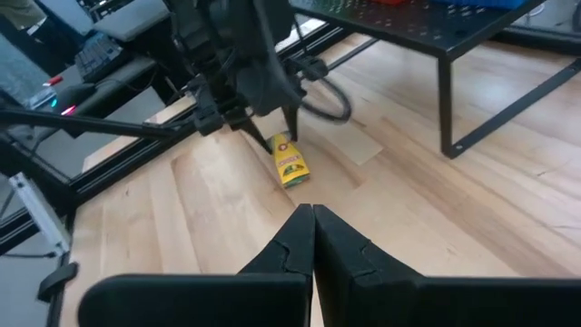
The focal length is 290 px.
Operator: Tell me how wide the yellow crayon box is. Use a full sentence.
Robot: The real-world width of the yellow crayon box is close to 3.6 cm.
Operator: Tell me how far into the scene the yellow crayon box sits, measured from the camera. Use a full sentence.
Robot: Along the camera's viewing axis, the yellow crayon box is 37.9 cm out.
